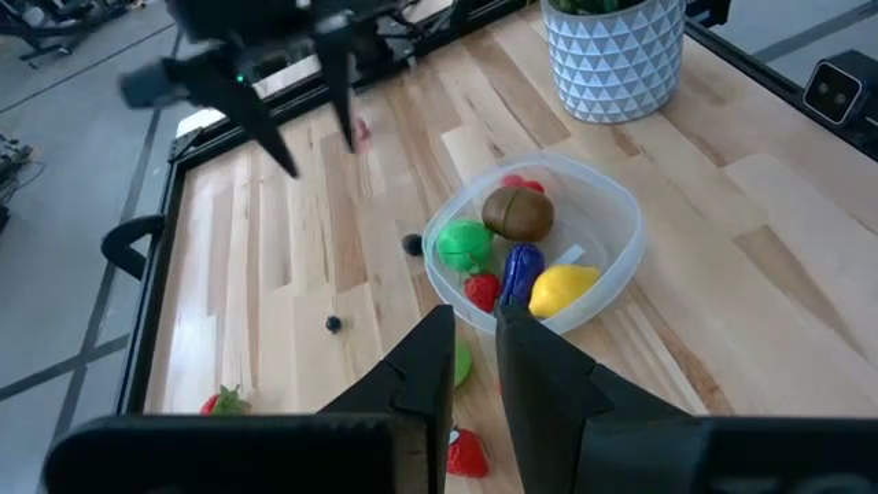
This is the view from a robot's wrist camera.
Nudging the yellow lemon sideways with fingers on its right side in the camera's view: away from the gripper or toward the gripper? Toward the gripper.
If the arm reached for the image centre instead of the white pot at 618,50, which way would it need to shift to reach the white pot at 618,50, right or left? Right.
